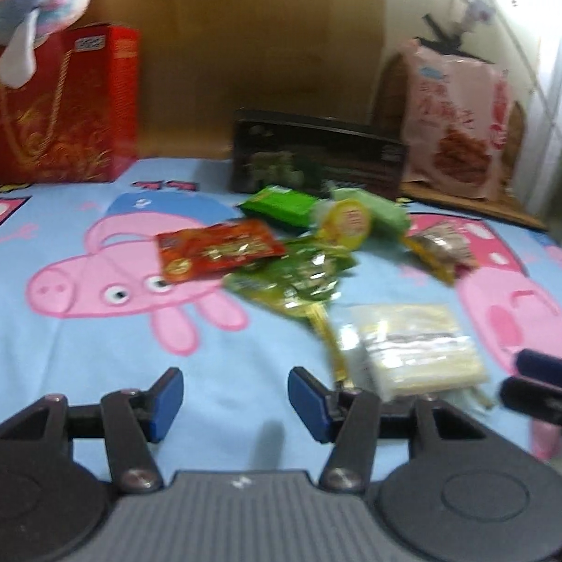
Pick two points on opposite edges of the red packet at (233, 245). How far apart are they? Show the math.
Physical size ≈ 9.2 cm
Edges: (159, 261), (276, 237)
Size in the image = √((276 − 159)² + (261 − 237)²) = 119 px
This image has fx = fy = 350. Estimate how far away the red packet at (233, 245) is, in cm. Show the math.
Depth = focal length × physical size / size in the image = 350 × 9.2 / 119 = 27.1 cm
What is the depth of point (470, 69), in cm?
36.6
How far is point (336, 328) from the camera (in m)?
0.21
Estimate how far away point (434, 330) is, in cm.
18.2
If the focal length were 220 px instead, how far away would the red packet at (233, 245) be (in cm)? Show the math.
Depth = focal length × physical size / size in the image = 220 × 9.2 / 119 = 17.0 cm
